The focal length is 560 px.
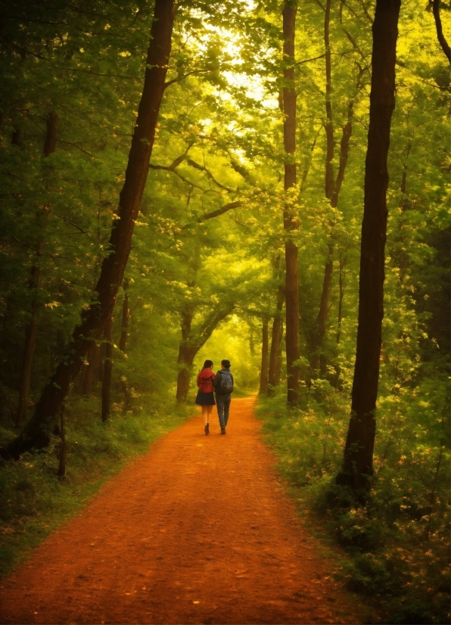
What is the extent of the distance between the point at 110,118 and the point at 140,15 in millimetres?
2742

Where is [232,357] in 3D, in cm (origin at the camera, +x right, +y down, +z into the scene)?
(75, 468, 5772)

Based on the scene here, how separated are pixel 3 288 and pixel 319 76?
17.1 metres

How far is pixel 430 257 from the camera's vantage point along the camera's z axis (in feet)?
32.5

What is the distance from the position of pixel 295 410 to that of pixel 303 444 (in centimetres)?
595

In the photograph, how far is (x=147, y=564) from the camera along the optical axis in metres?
6.09

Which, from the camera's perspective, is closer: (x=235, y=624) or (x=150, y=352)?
(x=235, y=624)

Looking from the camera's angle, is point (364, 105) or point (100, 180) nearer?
point (100, 180)

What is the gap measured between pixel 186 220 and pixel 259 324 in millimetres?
19590

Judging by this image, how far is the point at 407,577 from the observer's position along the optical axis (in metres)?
5.29

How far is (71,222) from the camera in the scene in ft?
37.4

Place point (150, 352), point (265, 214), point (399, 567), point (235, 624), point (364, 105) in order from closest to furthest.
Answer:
point (235, 624) → point (399, 567) → point (265, 214) → point (364, 105) → point (150, 352)

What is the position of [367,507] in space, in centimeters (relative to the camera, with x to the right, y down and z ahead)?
(194, 266, 760)

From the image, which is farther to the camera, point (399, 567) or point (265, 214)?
point (265, 214)

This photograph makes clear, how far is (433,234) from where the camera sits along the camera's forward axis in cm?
2316

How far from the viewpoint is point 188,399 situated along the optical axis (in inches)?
1218

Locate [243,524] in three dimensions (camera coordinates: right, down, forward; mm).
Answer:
(244, 2909, 7617)

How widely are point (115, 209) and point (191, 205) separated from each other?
10.5m

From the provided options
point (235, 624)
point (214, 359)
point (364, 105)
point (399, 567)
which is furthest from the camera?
point (214, 359)

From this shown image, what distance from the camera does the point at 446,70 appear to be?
1986 centimetres

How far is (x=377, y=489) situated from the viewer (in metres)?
8.05

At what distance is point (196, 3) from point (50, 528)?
33.1ft

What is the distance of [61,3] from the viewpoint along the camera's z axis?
920cm
